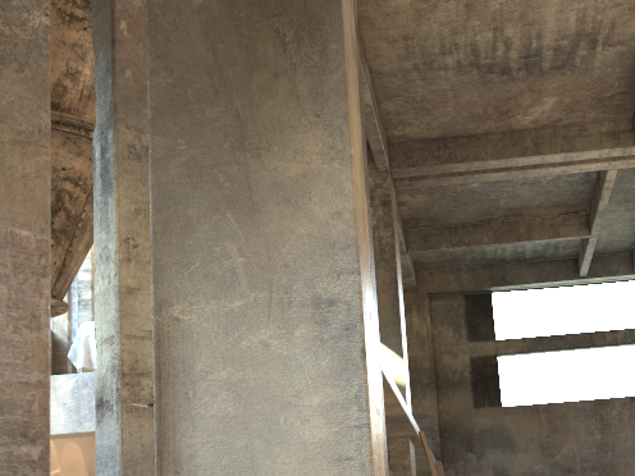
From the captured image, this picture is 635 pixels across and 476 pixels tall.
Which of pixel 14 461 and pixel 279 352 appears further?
pixel 279 352

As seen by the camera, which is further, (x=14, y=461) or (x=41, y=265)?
(x=41, y=265)

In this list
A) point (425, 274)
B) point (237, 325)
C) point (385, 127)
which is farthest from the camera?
point (425, 274)

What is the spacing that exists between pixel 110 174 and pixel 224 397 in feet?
7.37

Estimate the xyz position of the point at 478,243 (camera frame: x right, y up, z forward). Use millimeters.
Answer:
(3726, -135, 25936)

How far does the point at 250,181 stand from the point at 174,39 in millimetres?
946

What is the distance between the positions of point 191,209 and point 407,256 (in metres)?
20.7

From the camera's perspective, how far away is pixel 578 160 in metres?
21.2

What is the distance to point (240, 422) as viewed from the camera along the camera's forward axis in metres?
5.64

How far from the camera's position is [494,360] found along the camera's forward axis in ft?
95.6

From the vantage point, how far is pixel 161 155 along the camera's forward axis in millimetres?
6136

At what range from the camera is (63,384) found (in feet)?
44.3

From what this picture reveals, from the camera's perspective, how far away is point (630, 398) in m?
28.3

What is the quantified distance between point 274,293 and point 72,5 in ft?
12.3

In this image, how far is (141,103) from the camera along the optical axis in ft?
25.0

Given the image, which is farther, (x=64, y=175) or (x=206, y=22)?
(x=64, y=175)

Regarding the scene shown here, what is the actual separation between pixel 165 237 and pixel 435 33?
11857 mm

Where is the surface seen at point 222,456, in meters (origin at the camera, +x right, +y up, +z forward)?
(-0.48, -1.09, 5.61)

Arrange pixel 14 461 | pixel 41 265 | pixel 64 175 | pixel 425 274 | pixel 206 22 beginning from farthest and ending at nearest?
pixel 425 274 → pixel 64 175 → pixel 206 22 → pixel 41 265 → pixel 14 461

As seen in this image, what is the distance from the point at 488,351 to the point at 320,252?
24.0m

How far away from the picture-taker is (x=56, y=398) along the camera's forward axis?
13461 millimetres

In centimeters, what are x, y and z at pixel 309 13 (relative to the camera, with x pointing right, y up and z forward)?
(-4, 122, 625)

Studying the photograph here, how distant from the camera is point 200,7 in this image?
636 cm
